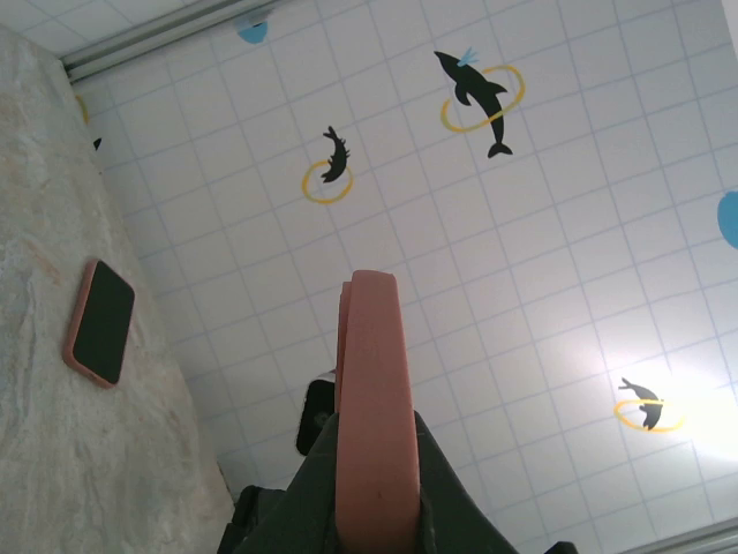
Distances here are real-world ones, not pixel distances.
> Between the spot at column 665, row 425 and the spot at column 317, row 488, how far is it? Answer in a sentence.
It comes to 85.3 cm.
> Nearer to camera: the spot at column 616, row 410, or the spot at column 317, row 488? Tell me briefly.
Going with the spot at column 317, row 488.
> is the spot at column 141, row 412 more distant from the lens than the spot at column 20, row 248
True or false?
True
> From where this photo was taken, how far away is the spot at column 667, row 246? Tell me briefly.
Roughly 70.2 cm.
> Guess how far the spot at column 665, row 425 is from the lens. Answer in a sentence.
The spot at column 665, row 425 sits about 72.8 cm away.
